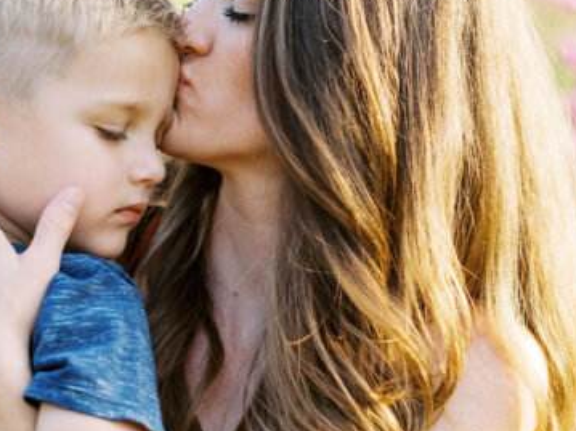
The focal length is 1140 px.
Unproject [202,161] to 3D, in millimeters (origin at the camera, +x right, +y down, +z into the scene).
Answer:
(-152, -97, 2036)

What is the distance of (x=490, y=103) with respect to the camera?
2026 millimetres

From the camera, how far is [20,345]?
63.3 inches

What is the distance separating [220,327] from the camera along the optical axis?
2214mm

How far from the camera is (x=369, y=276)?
192 centimetres

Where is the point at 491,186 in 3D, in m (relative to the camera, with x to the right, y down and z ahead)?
(0.36, -0.05, 2.03)

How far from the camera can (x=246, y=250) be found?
2.26m

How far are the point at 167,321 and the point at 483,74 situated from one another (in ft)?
2.44

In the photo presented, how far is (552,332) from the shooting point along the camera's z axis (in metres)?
2.09

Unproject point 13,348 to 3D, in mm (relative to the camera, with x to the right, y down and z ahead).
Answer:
(-384, 186, 1598)

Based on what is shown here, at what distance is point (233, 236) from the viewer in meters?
2.28

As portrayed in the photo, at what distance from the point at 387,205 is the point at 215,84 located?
1.19ft

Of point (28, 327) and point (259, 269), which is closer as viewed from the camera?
point (28, 327)

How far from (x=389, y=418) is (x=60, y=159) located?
67 centimetres

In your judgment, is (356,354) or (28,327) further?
(356,354)

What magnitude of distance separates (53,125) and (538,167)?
91 cm

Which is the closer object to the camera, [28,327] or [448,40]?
[28,327]

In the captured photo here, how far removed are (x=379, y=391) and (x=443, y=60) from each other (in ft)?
1.87

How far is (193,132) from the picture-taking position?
1.95 meters

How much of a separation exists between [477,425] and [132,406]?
629 millimetres

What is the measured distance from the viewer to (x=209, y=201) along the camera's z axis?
7.68 feet
